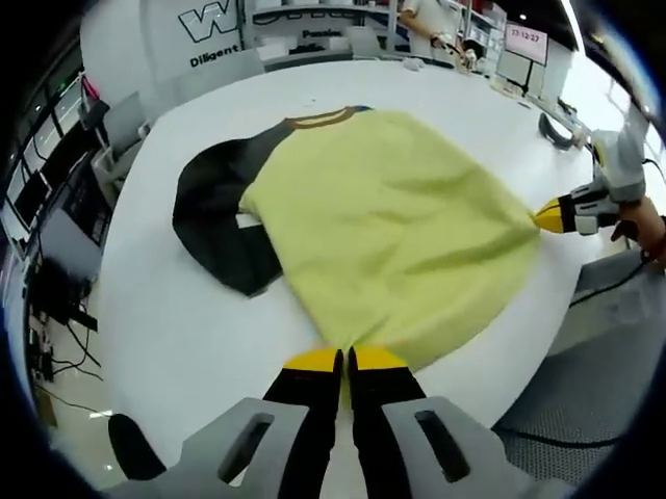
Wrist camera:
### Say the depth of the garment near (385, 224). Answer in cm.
The garment near (385, 224) sits about 20.0 cm away.

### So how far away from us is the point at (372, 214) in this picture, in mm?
Roughly 206 mm from the viewpoint.

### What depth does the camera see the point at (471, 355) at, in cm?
Roughly 14.2 cm from the viewpoint.

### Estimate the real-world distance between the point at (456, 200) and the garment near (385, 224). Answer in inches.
That's roughly 3.4 in.

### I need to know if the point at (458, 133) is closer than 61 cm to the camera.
Yes.

